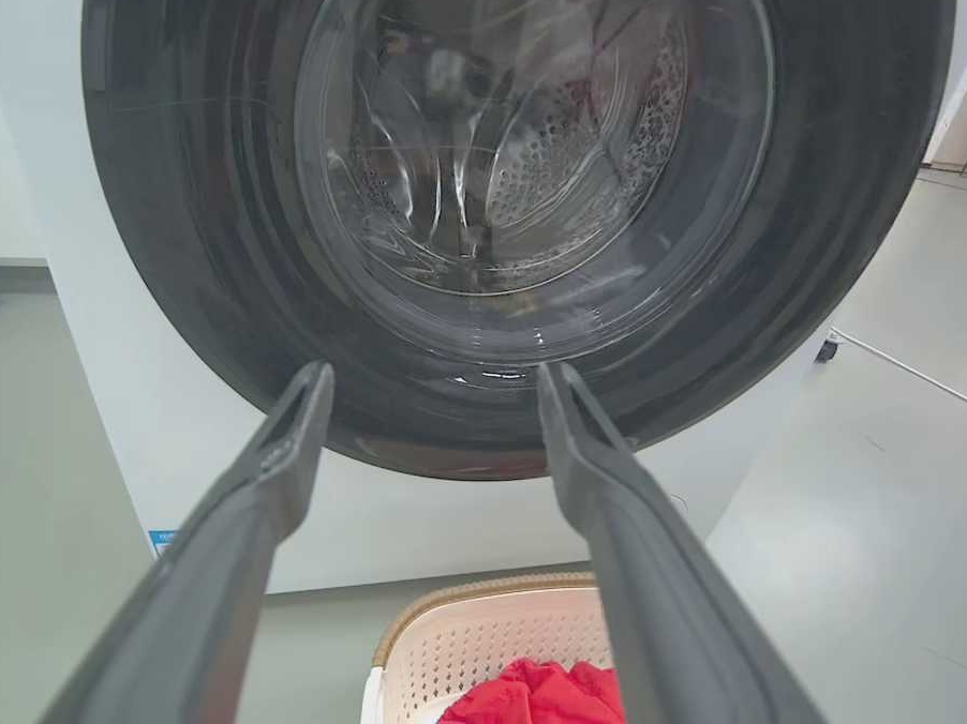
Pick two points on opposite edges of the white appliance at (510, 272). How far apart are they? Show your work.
Real size ~ 55.1 cm
Edges: (54, 272), (858, 272)
Size in pixels = 858 - 54 = 804 px
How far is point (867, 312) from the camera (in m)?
1.357
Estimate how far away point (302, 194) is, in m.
0.320
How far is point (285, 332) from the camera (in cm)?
35.5
